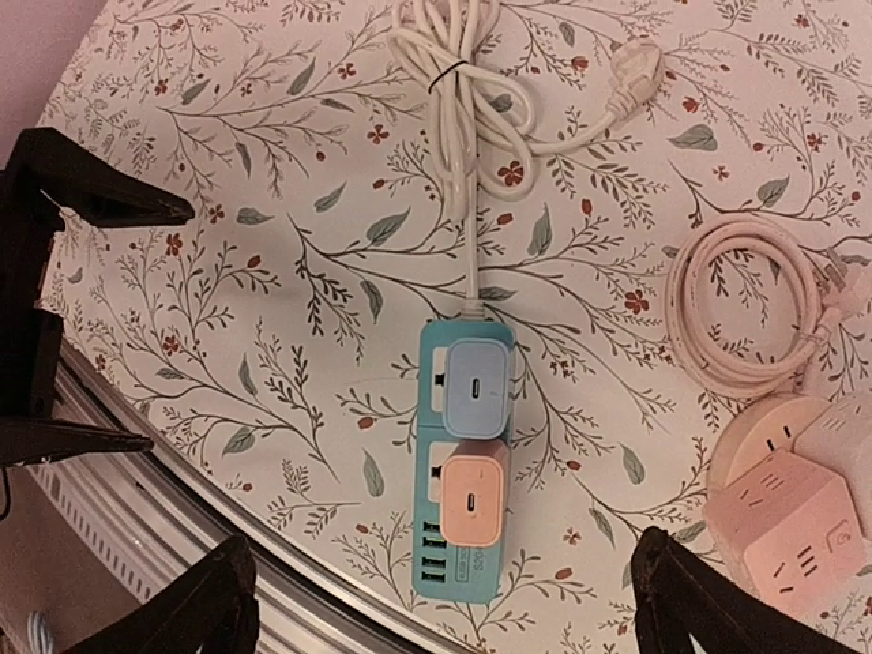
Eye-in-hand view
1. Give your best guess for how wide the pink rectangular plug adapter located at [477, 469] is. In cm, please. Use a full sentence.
For the pink rectangular plug adapter located at [477, 469], the width is 2.8 cm.
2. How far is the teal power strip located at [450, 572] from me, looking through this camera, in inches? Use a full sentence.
In camera coordinates, the teal power strip located at [450, 572] has a depth of 9.1 in.
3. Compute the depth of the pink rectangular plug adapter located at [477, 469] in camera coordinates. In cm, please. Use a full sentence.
The range from the camera to the pink rectangular plug adapter located at [477, 469] is 19.1 cm.
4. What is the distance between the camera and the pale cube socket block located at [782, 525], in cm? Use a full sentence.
From the lens, the pale cube socket block located at [782, 525] is about 14.7 cm away.
